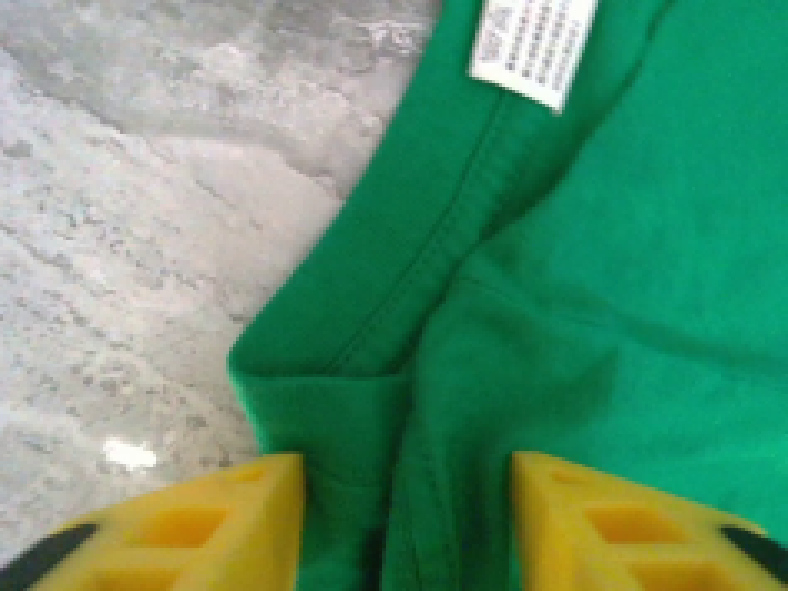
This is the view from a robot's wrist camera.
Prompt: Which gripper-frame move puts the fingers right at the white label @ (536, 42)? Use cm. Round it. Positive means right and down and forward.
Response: (2, -8, 3)

